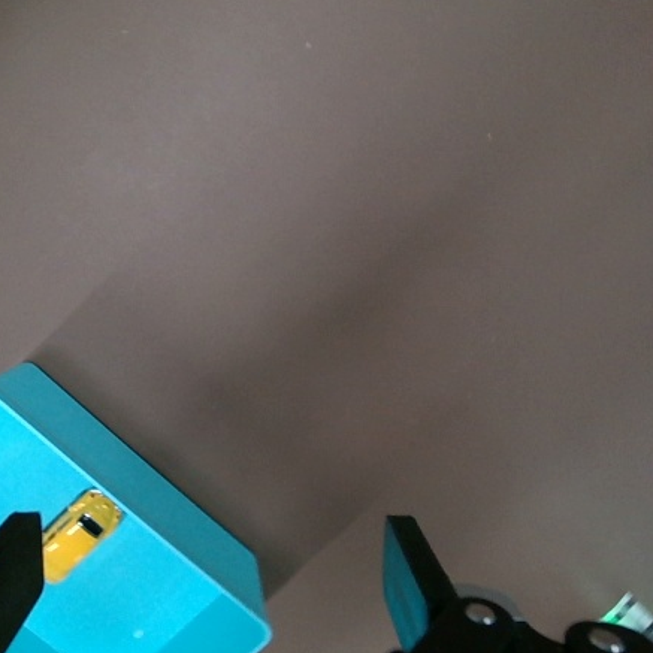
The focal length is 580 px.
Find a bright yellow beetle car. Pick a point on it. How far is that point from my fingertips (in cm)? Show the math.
Where the fingertips would meet: pixel (216, 525), depth ≈ 16.4 cm
Bright yellow beetle car: pixel (87, 523), depth ≈ 52.8 cm
Ahead = object depth − fingertip depth = 52.8 − 16.4 = 36.4 cm
Right of the fingertips ≈ -14.1 cm
Down from the fingertips ≈ 13.6 cm
Total distance = √(ahead² + right² + down²) = √(36.4² + (-14.1)² + 13.6²) = 41.3 cm
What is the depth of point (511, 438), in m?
0.552
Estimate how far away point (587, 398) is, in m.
0.545
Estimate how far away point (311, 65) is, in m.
0.480
